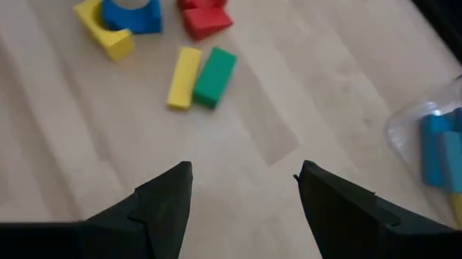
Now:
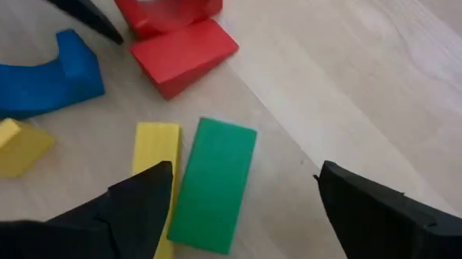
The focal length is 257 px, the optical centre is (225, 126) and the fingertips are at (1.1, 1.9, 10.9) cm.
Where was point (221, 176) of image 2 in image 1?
[218, 73]
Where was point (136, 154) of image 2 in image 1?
[178, 64]
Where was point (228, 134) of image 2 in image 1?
[224, 56]
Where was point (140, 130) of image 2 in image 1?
[182, 51]
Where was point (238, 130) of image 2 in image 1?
[229, 55]
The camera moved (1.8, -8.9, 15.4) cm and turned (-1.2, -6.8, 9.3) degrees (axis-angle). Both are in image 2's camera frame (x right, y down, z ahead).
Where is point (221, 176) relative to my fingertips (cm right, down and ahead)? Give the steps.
Same point in image 1: (218, 73)
Lens distortion: small
Without the rotation = (218, 73) rotated by (1.2, 6.8, -9.3) degrees = (239, 67)
Parallax in y = 67 − 176 = -109 px
Pixels from centre = 67 − 126 = -59 px
Depth = (focal length × move down − pixels from centre × move ahead) / parallax = (257 × (-8.9) − (-59) × 15.4) / (-109) = (-2287.3 − (-908.6)) / (-109) = -1378.7 / (-109) = 12.6 cm
Right of the camera = (x − centre x) × depth / focal length = (221 − 225) × 12.6 / 257 = -0.2 cm
Down from the camera = (y − centre y) × depth / focal length = (176 − 126) × 12.6 / 257 = 2.5 cm
From the fingertips = (right, down, depth) − fingertips = (-0.2, 2.5, 12.6) − (1.1, 1.9, 10.9) = (-1.3, 0.6, 1.7) cm
Would closing now pinch that exact spot? maybe
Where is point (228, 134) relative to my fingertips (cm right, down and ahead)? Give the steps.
Same point in image 1: (224, 56)
Lens distortion: small
Without the rotation = (224, 56) rotated by (1.2, 6.8, -9.3) degrees = (243, 49)
Parallax in y = 49 − 134 = -85 px
Pixels from centre = 49 − 126 = -77 px
Depth = (focal length × move down − pixels from centre × move ahead) / parallax = (257 × (-8.9) − (-77) × 15.4) / (-85) = (-2287.3 − (-1185.8)) / (-85) = -1101.5 / (-85) = 13.0 cm
Right of the camera = (x − centre x) × depth / focal length = (228 − 225) × 13.0 / 257 = 0.2 cm
Down from the camera = (y − centre y) × depth / focal length = (134 − 126) × 13.0 / 257 = 0.4 cm
From the fingertips = (right, down, depth) − fingertips = (0.2, 0.4, 13.0) − (1.1, 1.9, 10.9) = (-0.9, -1.5, 2.1) cm
Would closing now pinch that exact spot? no
